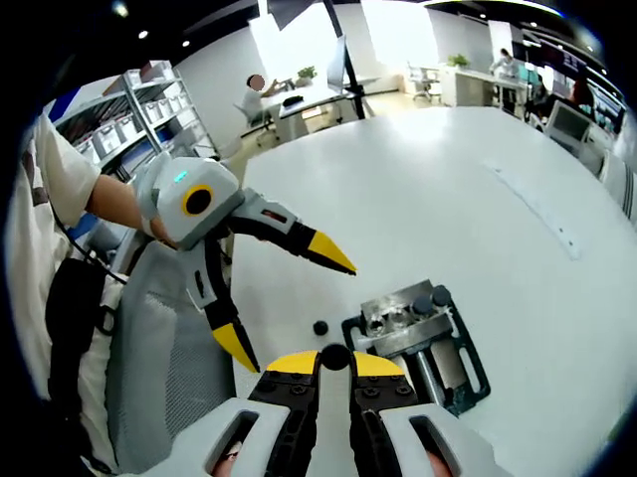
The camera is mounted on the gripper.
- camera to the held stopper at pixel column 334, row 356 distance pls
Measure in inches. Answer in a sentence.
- Along the camera's viewing axis, the held stopper at pixel column 334, row 356 is 4.7in out.
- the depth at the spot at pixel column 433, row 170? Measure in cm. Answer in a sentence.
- The distance between the lens and the spot at pixel column 433, row 170 is 39.3cm.
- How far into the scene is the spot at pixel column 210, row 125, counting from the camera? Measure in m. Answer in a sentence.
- The spot at pixel column 210, row 125 has a depth from the camera of 2.956m.
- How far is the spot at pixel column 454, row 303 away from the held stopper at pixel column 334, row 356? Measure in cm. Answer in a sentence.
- distance from the spot at pixel column 454, row 303 to the held stopper at pixel column 334, row 356 is roughly 18.7cm
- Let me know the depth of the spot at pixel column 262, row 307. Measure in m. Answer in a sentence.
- The distance from the camera to the spot at pixel column 262, row 307 is 0.291m.
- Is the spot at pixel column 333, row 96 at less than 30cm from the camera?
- no
